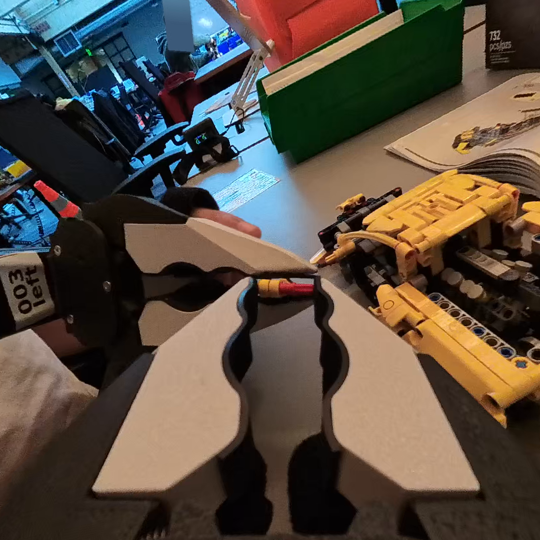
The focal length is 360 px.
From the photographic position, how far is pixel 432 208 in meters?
0.211

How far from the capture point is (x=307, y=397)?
8.73 inches

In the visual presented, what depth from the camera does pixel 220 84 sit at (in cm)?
293.5

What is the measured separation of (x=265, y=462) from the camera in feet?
0.646

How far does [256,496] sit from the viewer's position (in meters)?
0.182

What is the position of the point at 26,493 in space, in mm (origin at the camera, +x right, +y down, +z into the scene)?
(-42, 39, 60)

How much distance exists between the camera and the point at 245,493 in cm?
18.6

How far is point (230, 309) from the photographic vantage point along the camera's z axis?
0.112 meters

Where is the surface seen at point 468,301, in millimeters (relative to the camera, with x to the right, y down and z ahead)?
(115, 19, 199)

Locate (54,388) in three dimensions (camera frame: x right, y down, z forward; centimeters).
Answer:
(-17.1, 9.7, 28.6)

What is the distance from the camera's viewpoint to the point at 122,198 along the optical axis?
7.53 inches

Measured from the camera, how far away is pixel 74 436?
7.1cm

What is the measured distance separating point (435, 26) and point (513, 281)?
1.535ft

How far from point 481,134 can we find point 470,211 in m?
0.258
